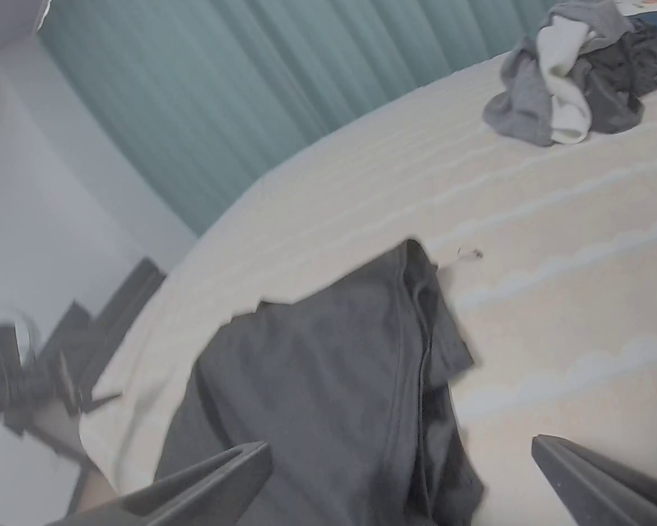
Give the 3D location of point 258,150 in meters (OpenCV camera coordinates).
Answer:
(-0.484, -0.752, 1.942)

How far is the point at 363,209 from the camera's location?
0.401m

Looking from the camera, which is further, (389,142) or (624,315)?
(389,142)

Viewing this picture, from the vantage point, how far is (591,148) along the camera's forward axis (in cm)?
20.5

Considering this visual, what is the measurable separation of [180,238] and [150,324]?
78.52 inches

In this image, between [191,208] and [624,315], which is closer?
[624,315]

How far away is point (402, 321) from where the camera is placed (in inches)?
6.93

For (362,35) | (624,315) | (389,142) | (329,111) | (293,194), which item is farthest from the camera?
(329,111)

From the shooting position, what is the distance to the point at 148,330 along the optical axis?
0.744m

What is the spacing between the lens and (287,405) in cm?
18.9

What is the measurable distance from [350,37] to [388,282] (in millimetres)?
1615

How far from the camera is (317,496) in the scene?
0.129 meters

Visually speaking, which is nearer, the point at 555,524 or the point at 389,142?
the point at 555,524

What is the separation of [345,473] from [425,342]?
3.38 inches

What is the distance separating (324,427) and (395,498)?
0.064 m

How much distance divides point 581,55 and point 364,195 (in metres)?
0.339

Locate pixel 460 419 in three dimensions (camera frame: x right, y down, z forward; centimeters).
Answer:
(6.6, 8.1, 12.6)

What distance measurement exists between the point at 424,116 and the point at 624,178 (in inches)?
21.13

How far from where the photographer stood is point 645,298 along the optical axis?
0.096 m

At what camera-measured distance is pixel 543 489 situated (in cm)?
7.6

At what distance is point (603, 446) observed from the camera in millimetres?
70

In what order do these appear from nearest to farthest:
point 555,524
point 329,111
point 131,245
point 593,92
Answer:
point 555,524 → point 593,92 → point 329,111 → point 131,245

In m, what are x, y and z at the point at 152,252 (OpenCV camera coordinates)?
(-1.480, -0.115, 2.333)
